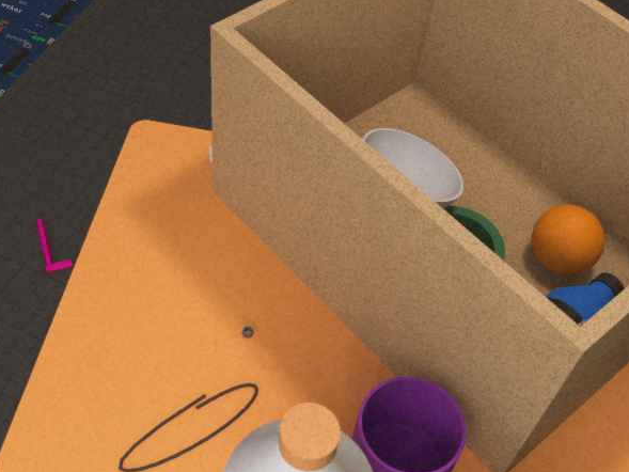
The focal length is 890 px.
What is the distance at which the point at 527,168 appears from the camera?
976 millimetres

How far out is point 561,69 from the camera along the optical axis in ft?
2.851

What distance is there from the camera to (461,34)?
3.111 ft

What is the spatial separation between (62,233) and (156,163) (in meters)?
0.128

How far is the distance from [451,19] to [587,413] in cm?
42.4

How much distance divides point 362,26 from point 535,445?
16.91 inches

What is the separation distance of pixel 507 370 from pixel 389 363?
6.47 inches

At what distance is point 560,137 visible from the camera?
0.915 meters

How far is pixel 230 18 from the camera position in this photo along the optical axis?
0.760 m

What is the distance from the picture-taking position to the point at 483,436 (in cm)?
74.9

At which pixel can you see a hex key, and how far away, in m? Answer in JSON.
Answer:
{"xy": [47, 250], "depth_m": 0.859}

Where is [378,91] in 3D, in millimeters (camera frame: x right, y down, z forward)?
(71, -162, 1002)

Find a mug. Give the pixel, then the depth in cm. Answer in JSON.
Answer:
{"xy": [410, 438], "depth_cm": 77.6}

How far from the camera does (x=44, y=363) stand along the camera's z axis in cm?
79.3

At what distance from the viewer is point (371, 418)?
0.760m

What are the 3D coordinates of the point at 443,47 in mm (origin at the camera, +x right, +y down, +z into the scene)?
(141, -206, 980)
